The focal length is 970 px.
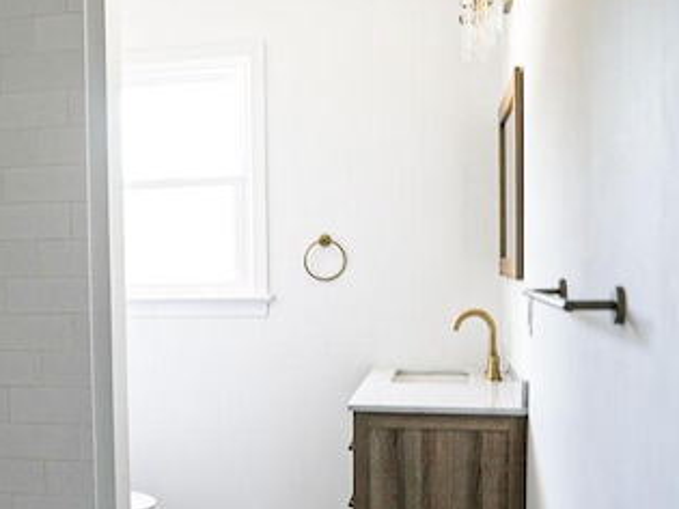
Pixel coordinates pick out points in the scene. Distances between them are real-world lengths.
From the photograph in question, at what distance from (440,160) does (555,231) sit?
1848 millimetres

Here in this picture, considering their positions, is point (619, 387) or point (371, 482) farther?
point (371, 482)

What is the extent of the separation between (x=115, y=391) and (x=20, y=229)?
528 mm

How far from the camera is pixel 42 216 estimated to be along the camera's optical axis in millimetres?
2639

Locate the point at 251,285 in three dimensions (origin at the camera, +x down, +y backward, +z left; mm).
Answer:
(131, -4085, 373)

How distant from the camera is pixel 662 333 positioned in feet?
3.81

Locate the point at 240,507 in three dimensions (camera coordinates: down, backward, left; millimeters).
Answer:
(1076, -4045, 417)

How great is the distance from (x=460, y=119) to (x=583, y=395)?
91.7 inches

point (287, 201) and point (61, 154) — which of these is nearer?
point (61, 154)

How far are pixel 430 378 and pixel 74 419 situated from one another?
1548 mm

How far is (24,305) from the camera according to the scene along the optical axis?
8.68 ft

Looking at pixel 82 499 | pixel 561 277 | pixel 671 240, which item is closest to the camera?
pixel 671 240

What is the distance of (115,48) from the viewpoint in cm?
276

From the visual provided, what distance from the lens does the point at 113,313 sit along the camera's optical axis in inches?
106

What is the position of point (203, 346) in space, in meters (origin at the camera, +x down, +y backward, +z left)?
(0.39, -4.08, 0.58)

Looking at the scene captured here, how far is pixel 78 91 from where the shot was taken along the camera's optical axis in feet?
8.67

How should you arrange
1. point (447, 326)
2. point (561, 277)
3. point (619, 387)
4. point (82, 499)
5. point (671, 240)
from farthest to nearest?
point (447, 326), point (82, 499), point (561, 277), point (619, 387), point (671, 240)

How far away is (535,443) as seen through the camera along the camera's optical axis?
8.57 feet

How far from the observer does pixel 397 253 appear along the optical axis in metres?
4.01

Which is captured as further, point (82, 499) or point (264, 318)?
point (264, 318)

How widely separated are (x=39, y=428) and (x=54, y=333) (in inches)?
10.9

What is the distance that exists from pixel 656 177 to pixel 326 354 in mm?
2889

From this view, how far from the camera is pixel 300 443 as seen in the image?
4.03m
